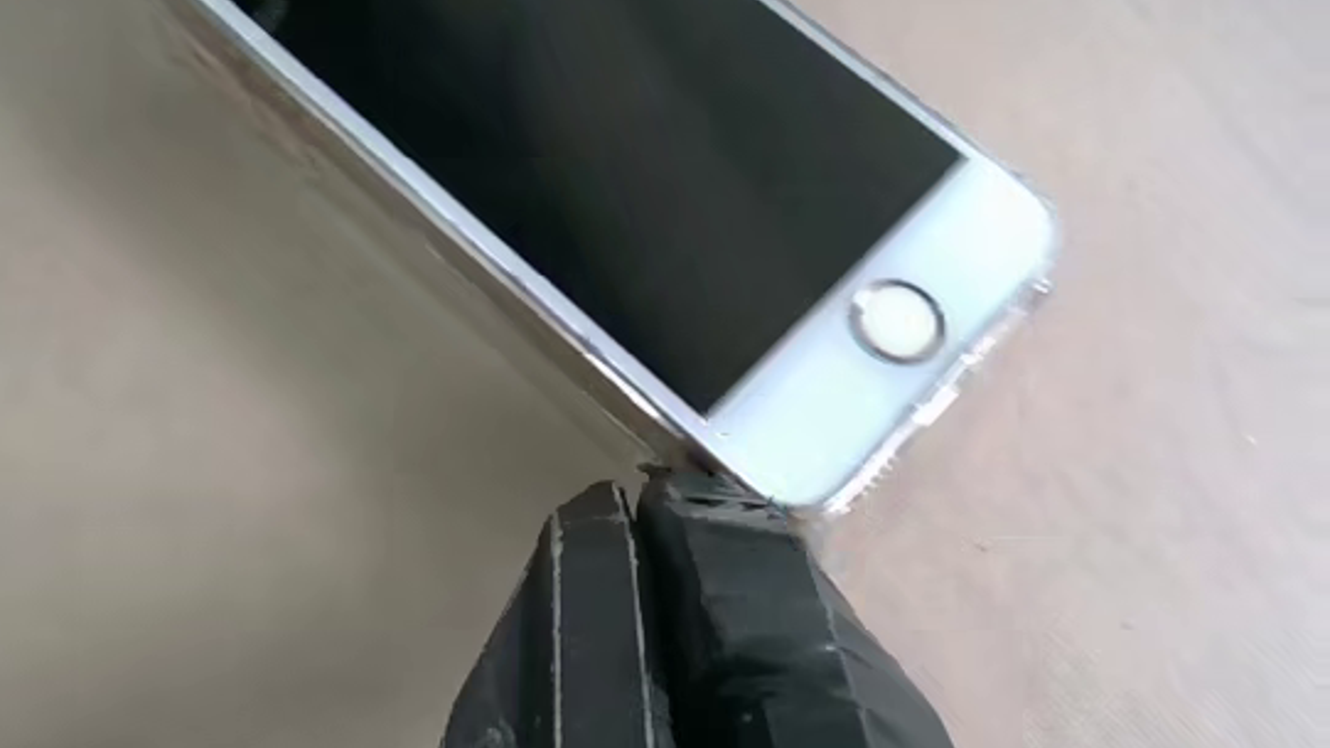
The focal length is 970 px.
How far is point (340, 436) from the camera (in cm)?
11.5
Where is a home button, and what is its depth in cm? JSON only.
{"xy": [898, 323], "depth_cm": 10.5}
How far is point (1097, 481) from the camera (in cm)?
12.1
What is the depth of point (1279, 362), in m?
0.129
